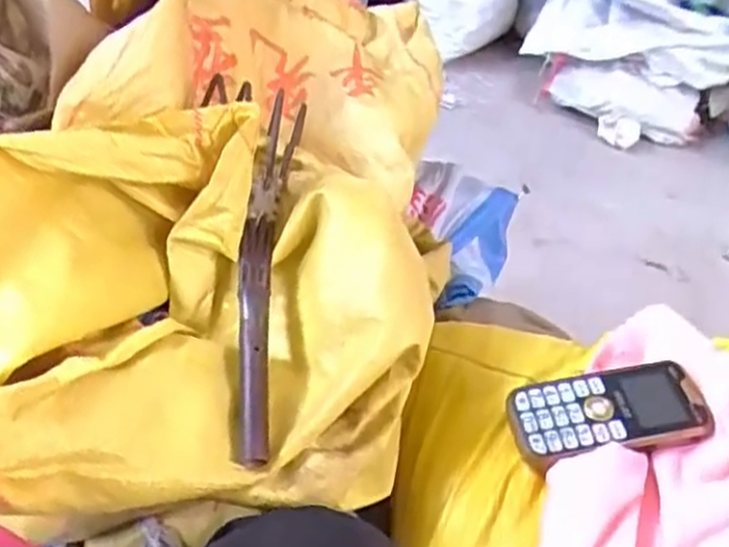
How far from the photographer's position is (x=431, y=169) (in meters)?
0.81

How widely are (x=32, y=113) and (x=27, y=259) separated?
0.18 m

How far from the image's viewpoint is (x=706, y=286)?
4.997ft

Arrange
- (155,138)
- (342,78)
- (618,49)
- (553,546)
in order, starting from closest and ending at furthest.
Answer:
1. (553,546)
2. (155,138)
3. (342,78)
4. (618,49)

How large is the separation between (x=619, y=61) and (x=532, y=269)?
99.4 cm

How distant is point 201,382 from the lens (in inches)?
16.83

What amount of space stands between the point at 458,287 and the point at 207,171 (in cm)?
25.6

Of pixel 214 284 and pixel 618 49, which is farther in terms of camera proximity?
pixel 618 49

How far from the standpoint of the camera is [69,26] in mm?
565

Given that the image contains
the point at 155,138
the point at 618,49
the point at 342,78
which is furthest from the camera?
the point at 618,49

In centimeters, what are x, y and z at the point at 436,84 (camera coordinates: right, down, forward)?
(6.6, -17.3, 65.7)

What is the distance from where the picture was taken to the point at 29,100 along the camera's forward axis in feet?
1.83

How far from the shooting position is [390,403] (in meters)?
0.45

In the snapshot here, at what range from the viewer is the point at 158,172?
466mm

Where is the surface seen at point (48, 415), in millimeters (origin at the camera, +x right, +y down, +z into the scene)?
(-156, 70, 366)

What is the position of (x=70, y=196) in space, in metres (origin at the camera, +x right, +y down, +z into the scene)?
(-0.181, -0.047, 0.457)

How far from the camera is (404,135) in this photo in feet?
1.96

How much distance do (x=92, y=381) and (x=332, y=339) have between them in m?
0.14

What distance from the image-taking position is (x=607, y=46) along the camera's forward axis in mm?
2038

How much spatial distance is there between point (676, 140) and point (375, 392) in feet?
5.94

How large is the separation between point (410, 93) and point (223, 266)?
0.830 feet

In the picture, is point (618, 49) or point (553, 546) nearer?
point (553, 546)

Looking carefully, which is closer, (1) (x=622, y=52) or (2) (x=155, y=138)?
(2) (x=155, y=138)
